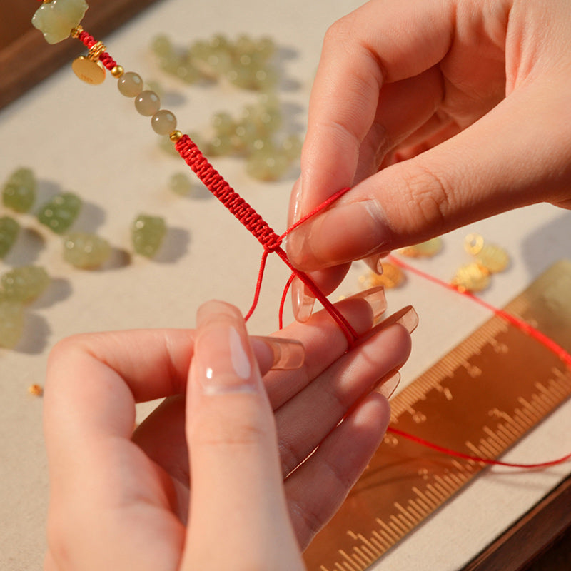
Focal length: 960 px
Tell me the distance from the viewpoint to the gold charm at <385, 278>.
31.2 cm
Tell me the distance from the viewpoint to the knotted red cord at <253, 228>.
25.4 cm
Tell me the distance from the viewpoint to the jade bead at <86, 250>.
31.0 cm
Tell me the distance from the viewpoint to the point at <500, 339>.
30.4 cm
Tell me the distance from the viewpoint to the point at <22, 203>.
32.5 cm
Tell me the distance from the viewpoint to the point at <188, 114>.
35.4 cm
